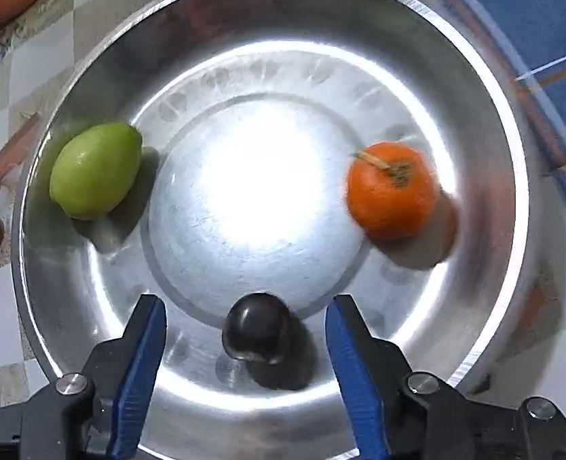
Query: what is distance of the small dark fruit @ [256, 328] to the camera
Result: Around 15.2 centimetres.
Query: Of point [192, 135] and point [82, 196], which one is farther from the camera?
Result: Probably point [192, 135].
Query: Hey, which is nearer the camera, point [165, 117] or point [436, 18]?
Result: Point [436, 18], by the look of it.
